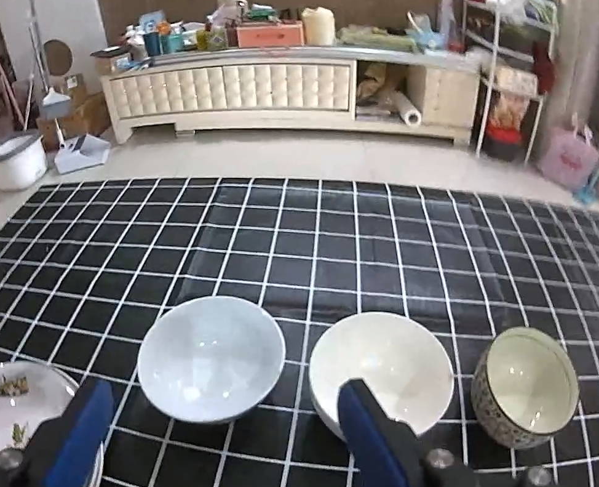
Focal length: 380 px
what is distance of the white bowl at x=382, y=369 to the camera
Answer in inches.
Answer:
11.8 in.
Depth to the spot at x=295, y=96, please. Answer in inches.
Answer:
60.4 in.
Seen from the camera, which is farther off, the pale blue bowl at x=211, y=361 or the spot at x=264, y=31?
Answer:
The spot at x=264, y=31.
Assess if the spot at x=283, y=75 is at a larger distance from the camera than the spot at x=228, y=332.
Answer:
Yep.
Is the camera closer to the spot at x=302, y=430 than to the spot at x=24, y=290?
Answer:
Yep.
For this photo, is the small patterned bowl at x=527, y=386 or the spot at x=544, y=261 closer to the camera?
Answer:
The small patterned bowl at x=527, y=386.
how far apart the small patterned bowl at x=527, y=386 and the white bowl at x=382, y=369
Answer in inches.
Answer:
5.9 in.
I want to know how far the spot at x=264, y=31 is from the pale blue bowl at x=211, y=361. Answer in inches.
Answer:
55.5 in.
